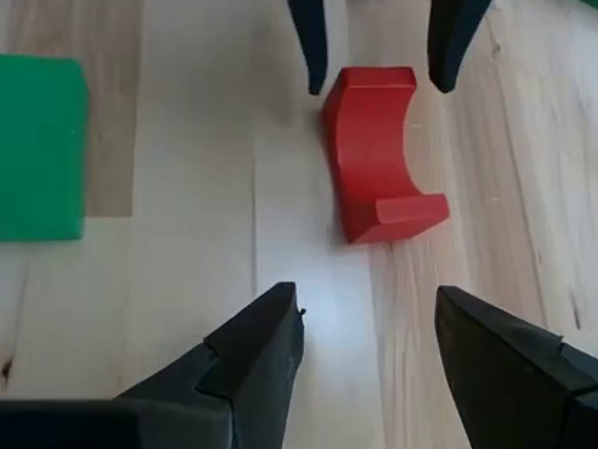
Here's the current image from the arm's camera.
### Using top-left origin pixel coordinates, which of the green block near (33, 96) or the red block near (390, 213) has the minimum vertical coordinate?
the green block

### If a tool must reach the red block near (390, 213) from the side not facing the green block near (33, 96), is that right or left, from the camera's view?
right

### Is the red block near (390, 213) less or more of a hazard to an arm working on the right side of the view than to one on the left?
more

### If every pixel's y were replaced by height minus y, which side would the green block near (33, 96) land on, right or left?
left

